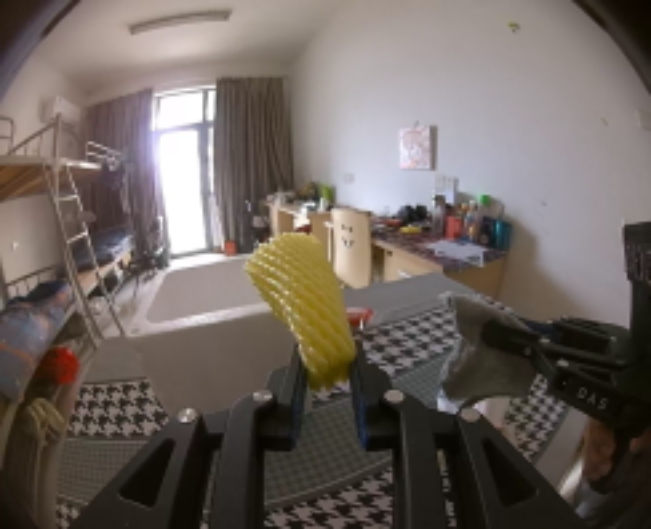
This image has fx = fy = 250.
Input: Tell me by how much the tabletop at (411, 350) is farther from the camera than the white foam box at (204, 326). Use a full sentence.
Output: Compared with the white foam box at (204, 326), the tabletop at (411, 350) is farther from the lens by 0.21 metres.
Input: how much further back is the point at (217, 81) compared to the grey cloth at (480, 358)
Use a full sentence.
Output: Compared with the grey cloth at (480, 358), the point at (217, 81) is farther from the lens by 2.30 metres.
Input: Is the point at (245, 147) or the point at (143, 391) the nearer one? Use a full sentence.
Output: Looking at the point at (245, 147) and the point at (143, 391), the camera sits closer to the point at (143, 391).
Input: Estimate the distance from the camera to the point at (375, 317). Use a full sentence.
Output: The depth of the point at (375, 317) is 0.47 metres.
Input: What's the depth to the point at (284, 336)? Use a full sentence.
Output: The point at (284, 336) appears at a camera distance of 0.22 metres.
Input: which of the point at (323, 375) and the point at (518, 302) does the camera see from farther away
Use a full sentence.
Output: As for the point at (323, 375) and the point at (518, 302), the farther away is the point at (518, 302).
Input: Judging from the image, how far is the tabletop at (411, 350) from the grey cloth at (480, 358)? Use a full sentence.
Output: The 3D distance between the tabletop at (411, 350) and the grey cloth at (480, 358) comes to 0.26 metres.
